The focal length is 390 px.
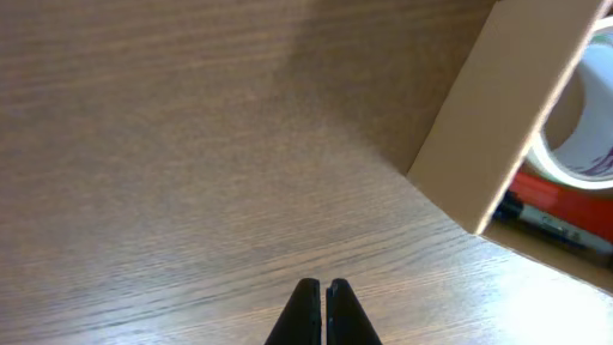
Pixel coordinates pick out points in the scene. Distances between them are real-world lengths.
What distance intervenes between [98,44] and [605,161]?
1.085 feet

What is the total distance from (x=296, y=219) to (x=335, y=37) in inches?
5.03

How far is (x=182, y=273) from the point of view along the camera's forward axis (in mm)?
286

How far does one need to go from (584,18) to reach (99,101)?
27.2 centimetres

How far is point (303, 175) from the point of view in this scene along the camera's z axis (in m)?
0.272

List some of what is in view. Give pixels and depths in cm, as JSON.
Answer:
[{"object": "box wall", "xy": [496, 122], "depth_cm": 19.4}]

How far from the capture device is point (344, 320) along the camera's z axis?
7.1cm

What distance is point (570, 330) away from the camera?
31.5 centimetres

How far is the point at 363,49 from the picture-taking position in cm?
25.3

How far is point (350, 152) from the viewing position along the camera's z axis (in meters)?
0.270

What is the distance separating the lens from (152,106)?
257mm

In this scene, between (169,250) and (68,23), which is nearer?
(68,23)

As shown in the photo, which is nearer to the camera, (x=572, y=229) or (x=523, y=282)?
(x=572, y=229)

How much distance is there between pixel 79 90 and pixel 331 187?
17.5 cm

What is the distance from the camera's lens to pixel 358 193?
0.909 ft

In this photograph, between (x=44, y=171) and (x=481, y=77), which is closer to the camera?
(x=481, y=77)

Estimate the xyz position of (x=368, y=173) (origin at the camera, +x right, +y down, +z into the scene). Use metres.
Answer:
(0.044, 0.000, 0.274)

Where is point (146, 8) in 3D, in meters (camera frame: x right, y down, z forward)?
(-0.099, -0.101, 0.242)
